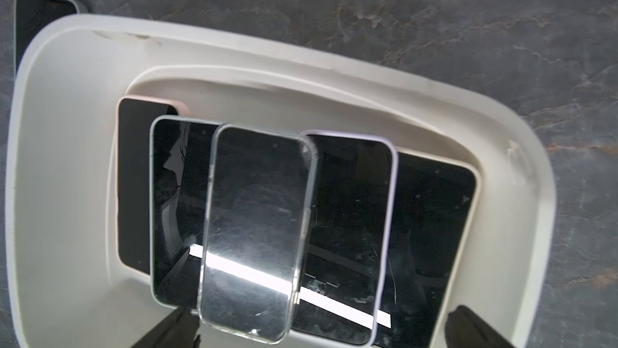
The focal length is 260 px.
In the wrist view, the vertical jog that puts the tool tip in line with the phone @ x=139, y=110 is 3.2 centimeters up.
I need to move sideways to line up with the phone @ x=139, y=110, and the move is 15.6 centimeters to the left.
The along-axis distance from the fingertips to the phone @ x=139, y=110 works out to 15.5 centimeters.
